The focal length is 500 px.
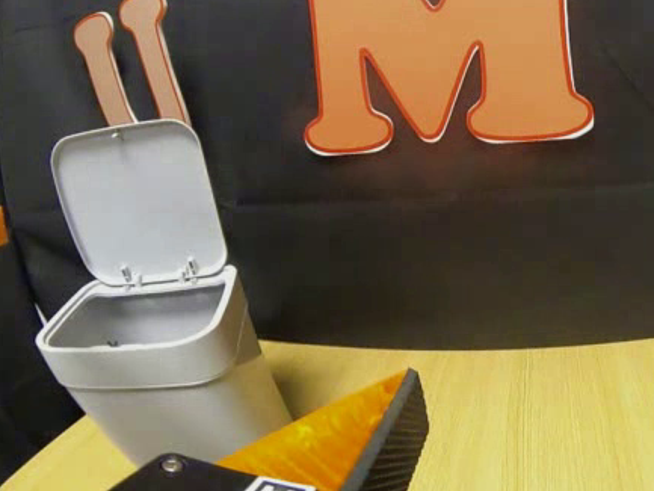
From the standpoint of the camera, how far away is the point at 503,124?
0.552 m

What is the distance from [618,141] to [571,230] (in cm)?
15.2

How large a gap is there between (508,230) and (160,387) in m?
0.484

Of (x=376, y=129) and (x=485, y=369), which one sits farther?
(x=485, y=369)

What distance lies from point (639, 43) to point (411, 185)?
1.175 ft

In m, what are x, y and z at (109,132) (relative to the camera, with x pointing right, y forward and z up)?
(-0.266, 0.517, 0.127)

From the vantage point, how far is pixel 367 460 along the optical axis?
109 mm

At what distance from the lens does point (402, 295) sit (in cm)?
72.2

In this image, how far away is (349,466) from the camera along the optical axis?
10.7 centimetres

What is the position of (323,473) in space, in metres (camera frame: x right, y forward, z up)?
(-0.006, 0.104, -0.060)

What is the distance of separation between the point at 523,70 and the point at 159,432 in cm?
61.6

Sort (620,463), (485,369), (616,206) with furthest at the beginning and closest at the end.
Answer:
(485,369), (616,206), (620,463)

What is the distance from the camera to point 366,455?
11.1cm

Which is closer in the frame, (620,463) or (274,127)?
(620,463)

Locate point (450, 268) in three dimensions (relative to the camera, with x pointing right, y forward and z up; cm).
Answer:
(17.3, 67.6, -3.7)

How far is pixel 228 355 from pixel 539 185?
0.438 m

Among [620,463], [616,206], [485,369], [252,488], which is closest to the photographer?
[252,488]

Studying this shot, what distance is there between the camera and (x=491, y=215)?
0.616 metres

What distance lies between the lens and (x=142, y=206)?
0.557 metres

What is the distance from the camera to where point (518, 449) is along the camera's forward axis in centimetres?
53.9

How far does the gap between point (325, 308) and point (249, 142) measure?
1.001 feet

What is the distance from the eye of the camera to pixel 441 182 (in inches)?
24.20

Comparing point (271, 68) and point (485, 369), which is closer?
point (271, 68)
